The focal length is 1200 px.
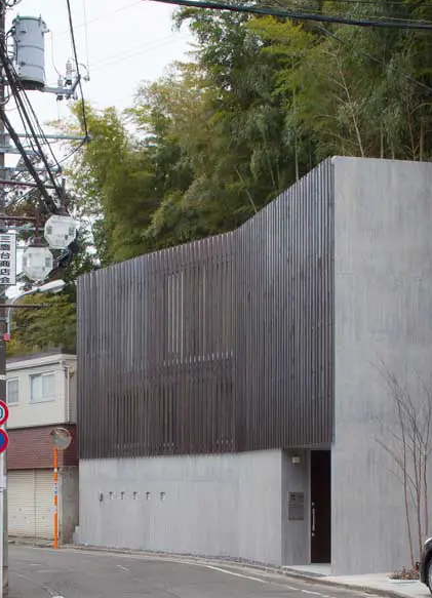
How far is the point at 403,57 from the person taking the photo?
78.1ft

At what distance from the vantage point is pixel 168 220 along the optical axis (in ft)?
126

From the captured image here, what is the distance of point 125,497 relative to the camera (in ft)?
117

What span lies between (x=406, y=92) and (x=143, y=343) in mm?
13038

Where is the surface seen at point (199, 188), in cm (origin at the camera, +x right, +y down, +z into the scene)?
(-49, -331, 3567)

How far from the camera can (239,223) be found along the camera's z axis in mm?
37249

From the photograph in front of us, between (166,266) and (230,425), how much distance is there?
19.4 feet

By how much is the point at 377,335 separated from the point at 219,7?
1088 centimetres

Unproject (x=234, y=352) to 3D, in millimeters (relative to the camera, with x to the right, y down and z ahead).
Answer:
(448, 1292, 29132)

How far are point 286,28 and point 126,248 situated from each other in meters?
16.2

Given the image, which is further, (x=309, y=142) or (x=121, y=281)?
(x=121, y=281)

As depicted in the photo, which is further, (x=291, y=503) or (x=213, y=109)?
(x=213, y=109)

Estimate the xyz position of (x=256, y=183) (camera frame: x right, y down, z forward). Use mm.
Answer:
(1116, -3233, 33303)

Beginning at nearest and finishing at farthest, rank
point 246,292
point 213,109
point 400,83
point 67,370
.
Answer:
point 400,83, point 246,292, point 213,109, point 67,370

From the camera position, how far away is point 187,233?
3816 centimetres

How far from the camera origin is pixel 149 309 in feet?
112

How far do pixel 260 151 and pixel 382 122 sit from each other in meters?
6.64

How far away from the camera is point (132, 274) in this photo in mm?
35303

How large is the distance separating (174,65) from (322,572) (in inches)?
908

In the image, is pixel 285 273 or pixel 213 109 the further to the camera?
pixel 213 109

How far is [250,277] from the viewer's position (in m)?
28.3

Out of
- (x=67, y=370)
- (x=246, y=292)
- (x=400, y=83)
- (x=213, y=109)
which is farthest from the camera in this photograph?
(x=67, y=370)

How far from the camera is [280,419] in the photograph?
84.0ft
